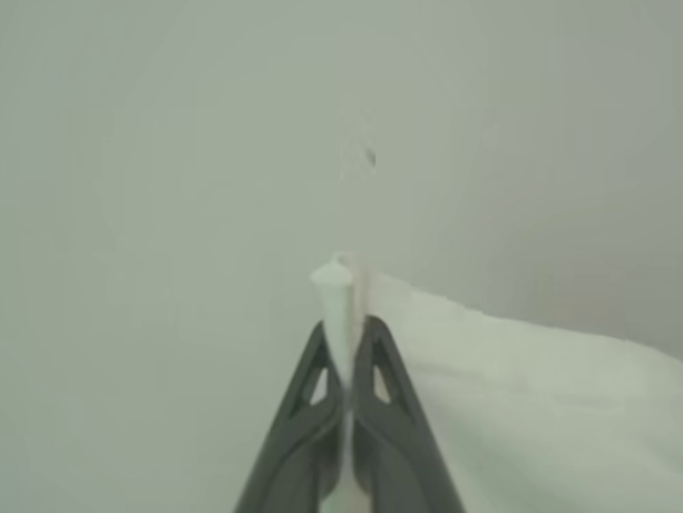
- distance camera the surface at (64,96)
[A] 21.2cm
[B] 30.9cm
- B
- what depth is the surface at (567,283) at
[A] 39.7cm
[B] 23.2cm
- A
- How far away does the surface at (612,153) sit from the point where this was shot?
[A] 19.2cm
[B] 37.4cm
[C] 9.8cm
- B
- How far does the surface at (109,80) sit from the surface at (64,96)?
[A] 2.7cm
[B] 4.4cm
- A
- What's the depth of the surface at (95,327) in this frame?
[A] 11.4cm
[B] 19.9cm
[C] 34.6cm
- C
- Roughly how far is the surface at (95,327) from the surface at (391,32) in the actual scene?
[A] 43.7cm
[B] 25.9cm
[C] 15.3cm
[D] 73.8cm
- B
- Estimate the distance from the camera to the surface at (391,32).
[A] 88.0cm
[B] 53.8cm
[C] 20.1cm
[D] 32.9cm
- D
